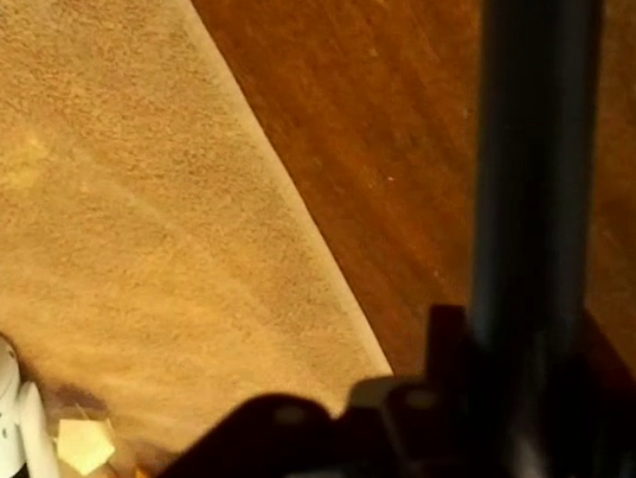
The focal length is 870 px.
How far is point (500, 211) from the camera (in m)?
0.138
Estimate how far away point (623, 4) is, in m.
0.326
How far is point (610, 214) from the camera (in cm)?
40.4
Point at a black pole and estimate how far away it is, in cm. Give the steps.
Location: (527, 310)
Opposite edges: (477, 187), (590, 194)
Size in the image = sqrt((590 - 477)^2 + (194 - 187)^2) = 113 px
Actual size: about 1.8 cm
Depth = focal length * actual size / size in the image = 870 * 1.8 / 113 = 13.9 cm
